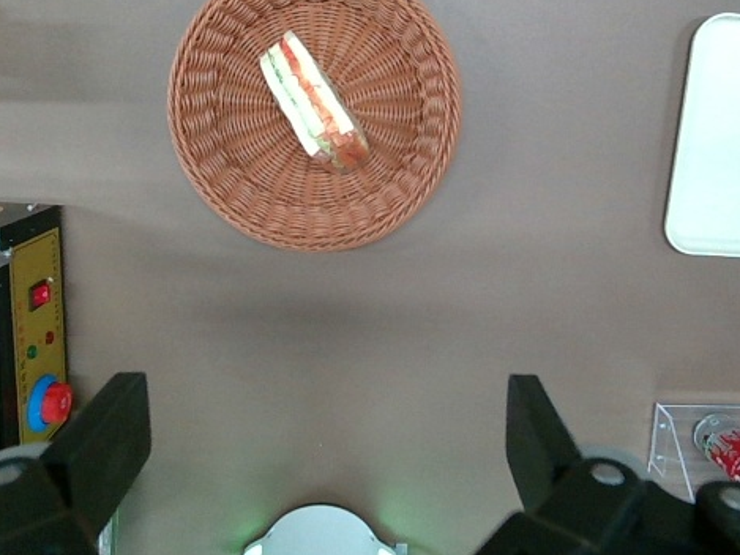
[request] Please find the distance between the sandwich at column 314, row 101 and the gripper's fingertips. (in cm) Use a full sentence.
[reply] Right now, the sandwich at column 314, row 101 is 41.8 cm from the gripper tips.
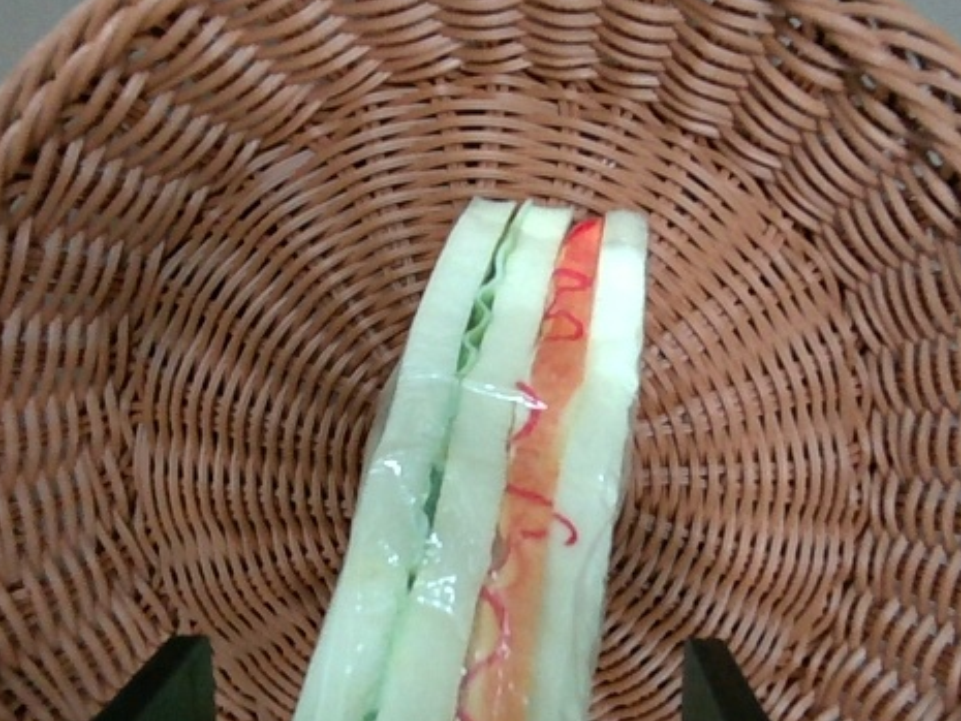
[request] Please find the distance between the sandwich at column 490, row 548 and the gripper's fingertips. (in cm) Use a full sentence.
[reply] Right now, the sandwich at column 490, row 548 is 3.3 cm from the gripper tips.
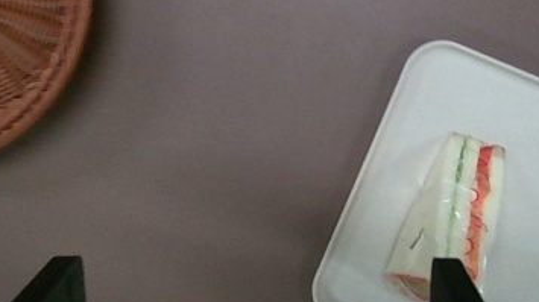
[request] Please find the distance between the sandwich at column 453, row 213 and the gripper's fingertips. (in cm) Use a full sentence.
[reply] Right now, the sandwich at column 453, row 213 is 36.9 cm from the gripper tips.
